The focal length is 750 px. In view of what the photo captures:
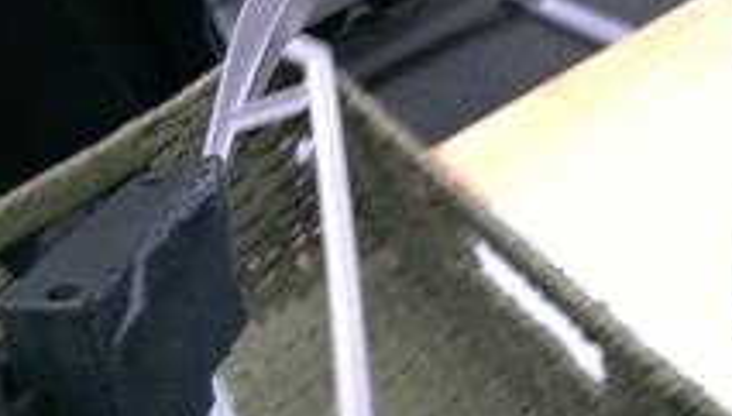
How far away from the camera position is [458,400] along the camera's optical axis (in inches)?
12.14

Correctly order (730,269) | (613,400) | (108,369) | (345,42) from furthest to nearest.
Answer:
(345,42)
(730,269)
(613,400)
(108,369)

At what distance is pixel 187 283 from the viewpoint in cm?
9.3

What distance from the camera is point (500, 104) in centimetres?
163.4

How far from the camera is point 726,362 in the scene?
285 mm

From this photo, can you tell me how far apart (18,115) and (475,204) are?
155.4cm

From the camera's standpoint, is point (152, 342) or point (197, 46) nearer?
point (152, 342)

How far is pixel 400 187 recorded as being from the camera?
294 mm

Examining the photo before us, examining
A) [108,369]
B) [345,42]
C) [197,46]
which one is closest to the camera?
[108,369]

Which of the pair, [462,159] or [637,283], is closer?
[637,283]

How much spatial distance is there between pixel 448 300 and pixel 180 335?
250mm

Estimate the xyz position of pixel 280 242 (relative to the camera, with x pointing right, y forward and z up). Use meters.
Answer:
(-0.044, 0.403, -0.019)

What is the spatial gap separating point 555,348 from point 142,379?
0.18 m

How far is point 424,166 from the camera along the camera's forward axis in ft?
0.82

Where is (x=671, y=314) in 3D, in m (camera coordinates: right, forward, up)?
(0.133, 0.311, -0.046)

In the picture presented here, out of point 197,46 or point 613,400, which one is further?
point 197,46

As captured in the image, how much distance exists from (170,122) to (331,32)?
1858mm

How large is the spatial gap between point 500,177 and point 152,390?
372 millimetres

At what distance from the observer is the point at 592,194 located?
38.6cm

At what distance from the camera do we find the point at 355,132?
1.008 feet

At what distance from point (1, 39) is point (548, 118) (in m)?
1.33

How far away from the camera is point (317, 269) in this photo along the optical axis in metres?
0.40

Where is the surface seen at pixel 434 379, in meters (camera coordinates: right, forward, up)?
(0.030, 0.321, -0.075)
